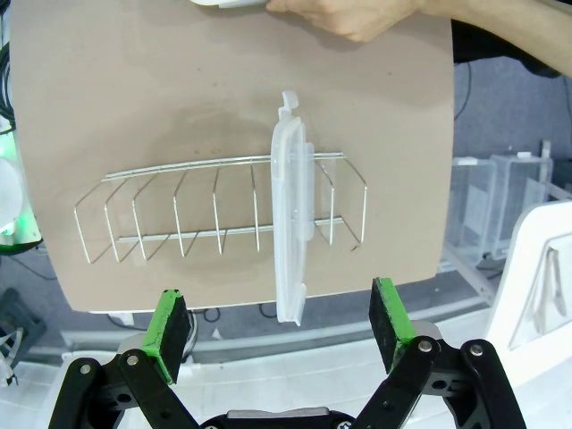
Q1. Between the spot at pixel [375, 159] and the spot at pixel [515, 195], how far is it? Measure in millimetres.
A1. 1489

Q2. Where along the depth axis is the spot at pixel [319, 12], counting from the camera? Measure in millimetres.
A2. 261

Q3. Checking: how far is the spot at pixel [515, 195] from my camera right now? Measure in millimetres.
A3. 1409

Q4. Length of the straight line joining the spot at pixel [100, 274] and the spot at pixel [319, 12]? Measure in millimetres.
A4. 439

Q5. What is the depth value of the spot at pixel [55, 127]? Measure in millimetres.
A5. 334

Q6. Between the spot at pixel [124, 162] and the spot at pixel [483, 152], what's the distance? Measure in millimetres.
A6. 1540

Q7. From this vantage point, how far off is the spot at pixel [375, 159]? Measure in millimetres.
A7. 398

